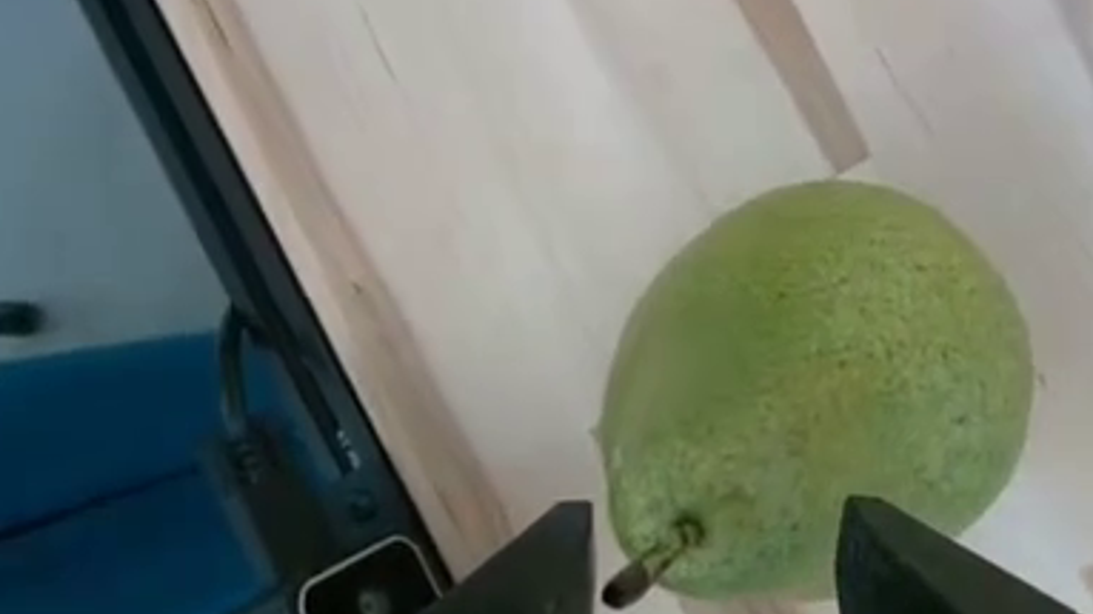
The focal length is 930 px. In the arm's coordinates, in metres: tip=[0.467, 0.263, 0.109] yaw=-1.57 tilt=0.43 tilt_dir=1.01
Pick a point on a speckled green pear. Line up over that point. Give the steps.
Speckled green pear: at (820, 381)
Going straight down, the gripper lands at: (755, 505)
Error right in the image ≈ 0.005 m
Error up in the image ≈ 0.014 m
Image right, in the arm's axes = (cos(yaw), sin(yaw)) = (cos(-1.57), sin(-1.57)) = (0.001, -1.000)
Image up, in the arm's axes = (-sin(yaw), cos(yaw)) = (1.000, 0.001)
Move = error right × image right + error up × image up = 0.005 × (0.001, -1.000) + 0.014 × (1.000, 0.001) = (0.014, -0.005) m
Goal = tip + move = (0.467, 0.263) + (0.014, -0.005) = (0.481, 0.258) m
Length of the move = √(0.014² + (-0.005)²) = 0.015 m
Lined up already (within 0.02 m)? 0.015 < 0.02, so yes
